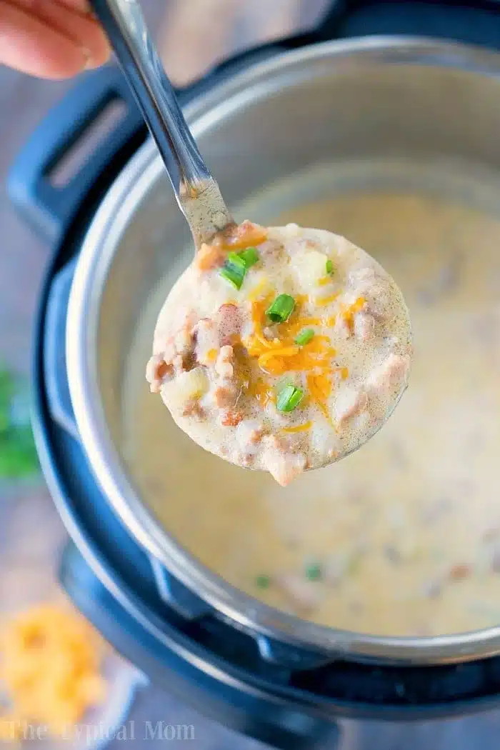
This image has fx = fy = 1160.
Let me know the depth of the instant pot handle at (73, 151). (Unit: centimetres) 52.3
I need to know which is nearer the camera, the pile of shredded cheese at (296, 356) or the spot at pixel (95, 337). pile of shredded cheese at (296, 356)
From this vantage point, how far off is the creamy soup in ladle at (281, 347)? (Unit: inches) 16.4
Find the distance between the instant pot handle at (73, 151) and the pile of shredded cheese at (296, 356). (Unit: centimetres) 17.2
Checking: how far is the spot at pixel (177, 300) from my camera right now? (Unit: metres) 0.442
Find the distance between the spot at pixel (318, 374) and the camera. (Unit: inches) 16.4
